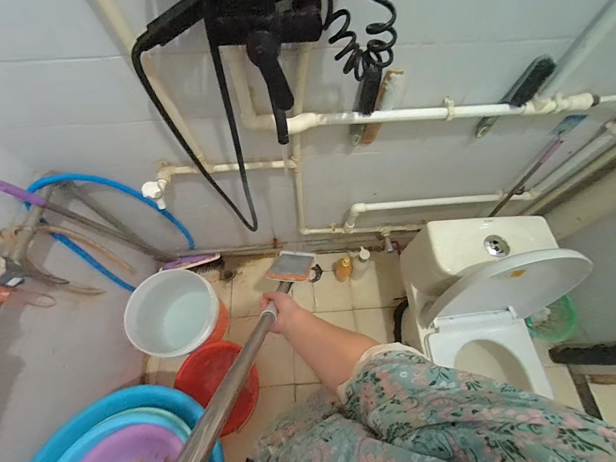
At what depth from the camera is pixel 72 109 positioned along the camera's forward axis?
725 mm

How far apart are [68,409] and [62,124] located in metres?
0.817

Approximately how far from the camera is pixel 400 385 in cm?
28.1

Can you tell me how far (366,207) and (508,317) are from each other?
1.939 feet

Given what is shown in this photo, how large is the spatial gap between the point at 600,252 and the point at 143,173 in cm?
142.7

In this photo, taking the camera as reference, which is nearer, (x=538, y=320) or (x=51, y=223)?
(x=51, y=223)

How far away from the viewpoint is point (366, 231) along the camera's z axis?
1210mm

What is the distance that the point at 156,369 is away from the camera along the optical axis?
3.955 feet

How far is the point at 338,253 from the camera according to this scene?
4.796 feet

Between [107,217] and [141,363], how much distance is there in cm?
62.6

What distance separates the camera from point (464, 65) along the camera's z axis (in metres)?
0.733

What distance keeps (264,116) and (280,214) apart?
52.6 centimetres

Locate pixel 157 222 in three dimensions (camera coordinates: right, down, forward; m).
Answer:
(-0.580, -0.033, 1.071)

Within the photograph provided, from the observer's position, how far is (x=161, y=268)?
127.8 centimetres

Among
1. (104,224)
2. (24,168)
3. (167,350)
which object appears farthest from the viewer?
(167,350)

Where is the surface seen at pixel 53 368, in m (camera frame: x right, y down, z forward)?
(-0.725, 0.391, 0.792)

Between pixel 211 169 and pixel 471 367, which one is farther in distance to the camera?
pixel 471 367

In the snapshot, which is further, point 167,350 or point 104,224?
point 167,350

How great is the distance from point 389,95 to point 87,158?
0.829 meters

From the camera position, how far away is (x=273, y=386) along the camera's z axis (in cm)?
119.8

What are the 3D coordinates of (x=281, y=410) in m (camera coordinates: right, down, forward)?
(-0.109, 0.757, 1.170)

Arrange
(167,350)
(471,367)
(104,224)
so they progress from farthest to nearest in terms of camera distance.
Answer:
1. (471,367)
2. (167,350)
3. (104,224)

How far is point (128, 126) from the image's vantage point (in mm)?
813
